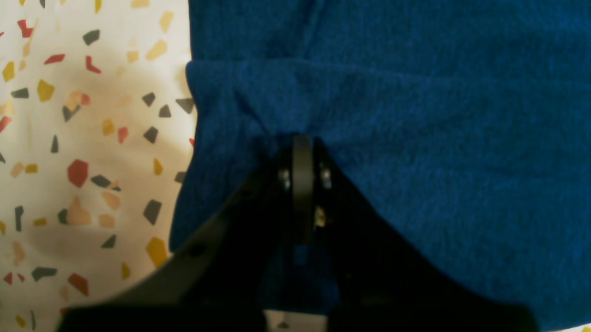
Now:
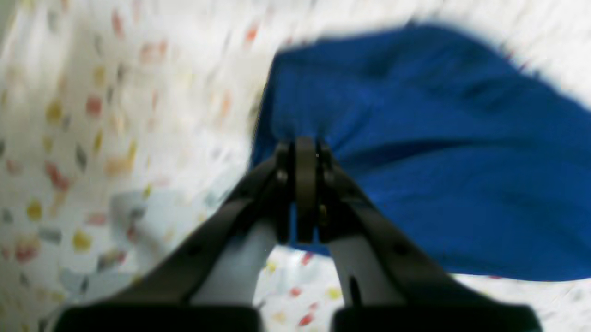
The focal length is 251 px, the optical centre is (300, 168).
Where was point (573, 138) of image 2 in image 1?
out of view
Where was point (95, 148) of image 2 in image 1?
out of view
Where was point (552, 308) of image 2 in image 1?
out of view
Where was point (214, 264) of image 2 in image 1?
on the gripper
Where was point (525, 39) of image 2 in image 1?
out of view
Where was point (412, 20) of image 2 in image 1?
out of view
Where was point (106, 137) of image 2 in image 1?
out of view
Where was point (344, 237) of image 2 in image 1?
on the gripper
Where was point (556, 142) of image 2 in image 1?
out of view
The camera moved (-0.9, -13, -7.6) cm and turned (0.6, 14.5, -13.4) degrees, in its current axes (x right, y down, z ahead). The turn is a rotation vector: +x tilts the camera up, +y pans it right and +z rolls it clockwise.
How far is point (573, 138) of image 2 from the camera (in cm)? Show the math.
Same point in image 1: out of view, so can't triangulate
Depth by eye ≈ 21.3 cm
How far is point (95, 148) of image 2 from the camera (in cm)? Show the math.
Same point in image 1: out of view, so can't triangulate
Depth by eye ≈ 17.6 cm
